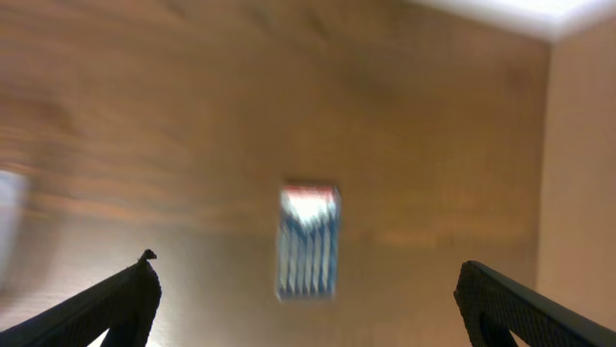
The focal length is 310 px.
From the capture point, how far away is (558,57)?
0.47 metres

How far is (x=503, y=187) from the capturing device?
45.1 cm

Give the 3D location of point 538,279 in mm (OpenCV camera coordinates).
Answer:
(345, 158, 457)

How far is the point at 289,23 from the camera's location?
1.287ft

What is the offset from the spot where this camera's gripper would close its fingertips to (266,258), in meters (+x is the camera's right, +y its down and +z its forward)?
(-0.046, 0.069, 0.280)

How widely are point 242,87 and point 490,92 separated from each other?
35.5 centimetres

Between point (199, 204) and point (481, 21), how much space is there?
18.49 inches

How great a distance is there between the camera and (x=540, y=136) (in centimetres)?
46.9

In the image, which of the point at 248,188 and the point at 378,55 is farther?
the point at 378,55

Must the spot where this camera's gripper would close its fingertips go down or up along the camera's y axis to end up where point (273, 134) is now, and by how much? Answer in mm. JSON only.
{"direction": "up", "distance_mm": 81}

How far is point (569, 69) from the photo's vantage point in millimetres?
456

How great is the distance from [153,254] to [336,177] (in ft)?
0.76

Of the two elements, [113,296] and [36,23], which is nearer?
[113,296]

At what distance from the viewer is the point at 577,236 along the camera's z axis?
425 mm

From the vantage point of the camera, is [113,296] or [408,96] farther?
[408,96]

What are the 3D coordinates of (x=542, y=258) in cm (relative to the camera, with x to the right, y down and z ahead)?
(35.1, 12.8, 45.8)

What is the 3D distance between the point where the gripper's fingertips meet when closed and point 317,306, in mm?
319

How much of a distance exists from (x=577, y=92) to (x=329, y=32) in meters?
0.37

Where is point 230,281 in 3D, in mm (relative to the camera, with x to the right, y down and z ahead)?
(-87, 128, 364)

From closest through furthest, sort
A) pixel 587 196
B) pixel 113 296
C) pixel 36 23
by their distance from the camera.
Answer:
pixel 113 296 < pixel 36 23 < pixel 587 196

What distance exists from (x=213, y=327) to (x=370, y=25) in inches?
16.74

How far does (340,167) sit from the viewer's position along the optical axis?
39.9cm

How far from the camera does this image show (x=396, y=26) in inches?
16.69

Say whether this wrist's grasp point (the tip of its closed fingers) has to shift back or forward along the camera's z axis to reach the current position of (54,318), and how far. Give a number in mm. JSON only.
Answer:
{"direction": "back", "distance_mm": 33}

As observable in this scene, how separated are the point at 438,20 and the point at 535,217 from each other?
0.32 m

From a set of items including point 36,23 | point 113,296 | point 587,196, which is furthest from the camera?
point 587,196

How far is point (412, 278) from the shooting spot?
414 millimetres
